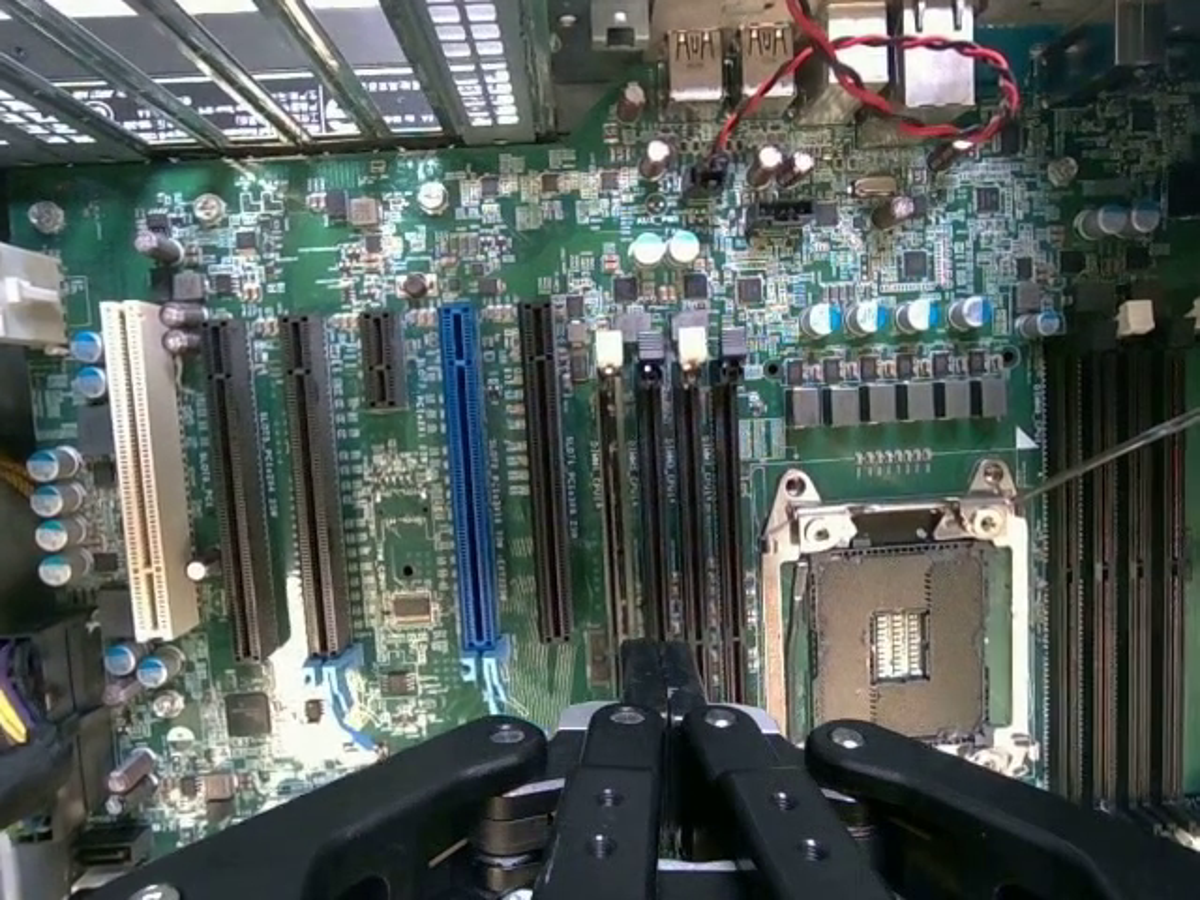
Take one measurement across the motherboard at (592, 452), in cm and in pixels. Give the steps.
True span ≈ 27.5 cm
Endpoints: (35, 495), (1052, 417)
Apparent span = √((1052 − 35)² + (495 − 417)²) = 1020 px
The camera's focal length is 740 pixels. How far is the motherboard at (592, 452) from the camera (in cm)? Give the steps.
Depth = focal length × true span ÷ apparent span = 740 × 27.5 ÷ 1020 = 20.0 cm
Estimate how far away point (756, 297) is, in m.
0.200
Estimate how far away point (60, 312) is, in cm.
19.1
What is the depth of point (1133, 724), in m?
0.212
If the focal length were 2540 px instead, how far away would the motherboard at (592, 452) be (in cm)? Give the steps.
Depth = focal length × true span ÷ apparent span = 2540 × 27.5 ÷ 1020 = 68.5 cm
